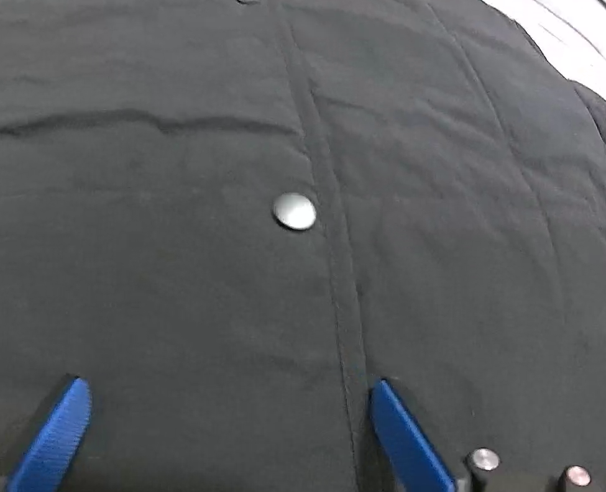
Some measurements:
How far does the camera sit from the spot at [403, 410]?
0.095 metres or so.
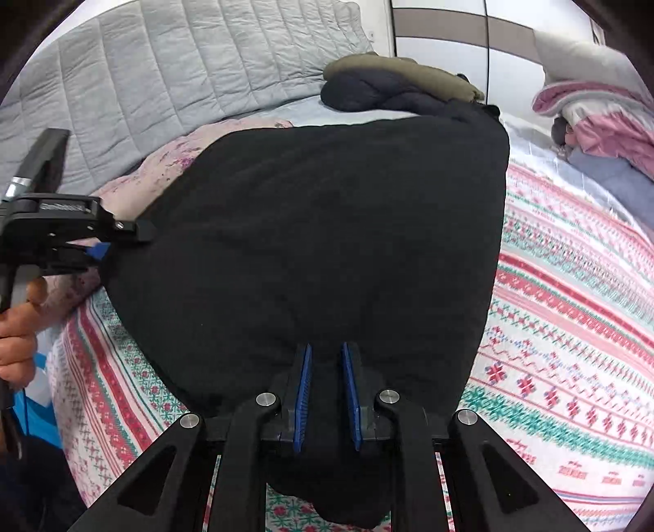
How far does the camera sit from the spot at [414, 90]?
0.552 metres or so.
